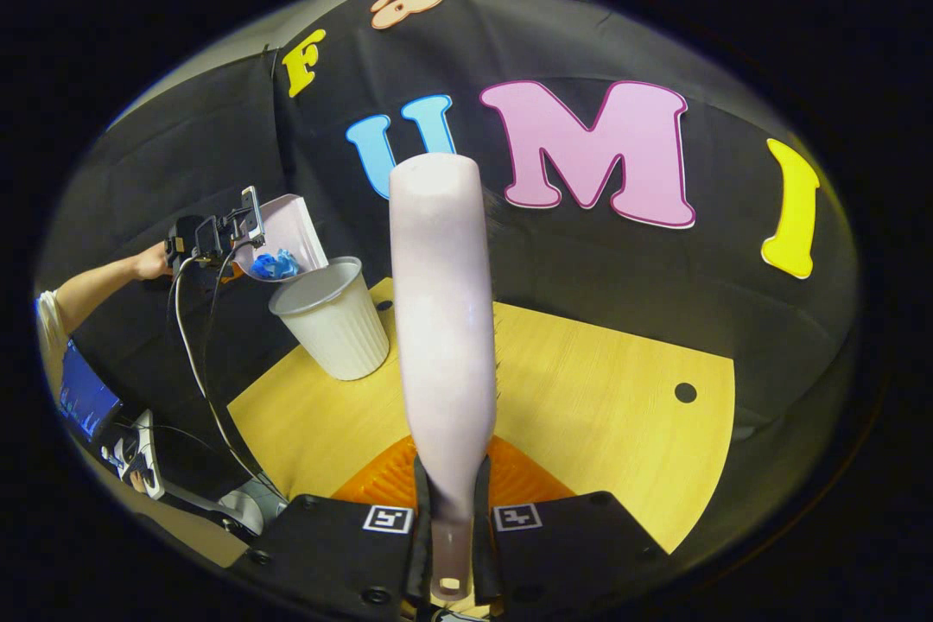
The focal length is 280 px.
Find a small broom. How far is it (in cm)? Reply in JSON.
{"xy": [441, 328], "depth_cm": 9.6}
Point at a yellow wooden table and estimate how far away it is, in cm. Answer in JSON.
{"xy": [597, 432], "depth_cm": 35.3}
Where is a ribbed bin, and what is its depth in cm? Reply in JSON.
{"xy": [333, 320], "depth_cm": 46.2}
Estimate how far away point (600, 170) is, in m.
0.344
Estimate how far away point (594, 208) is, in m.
0.402
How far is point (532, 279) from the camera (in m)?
0.595
